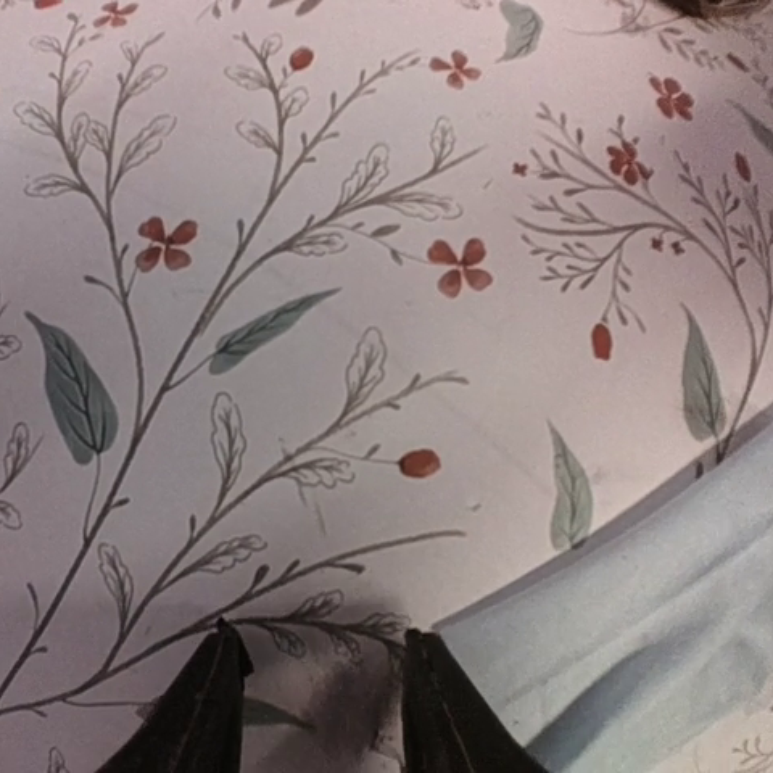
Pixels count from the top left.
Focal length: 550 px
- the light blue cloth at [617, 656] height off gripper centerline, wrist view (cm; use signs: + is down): 1.1
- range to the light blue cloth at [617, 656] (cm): 9.9
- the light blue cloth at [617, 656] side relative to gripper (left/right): right
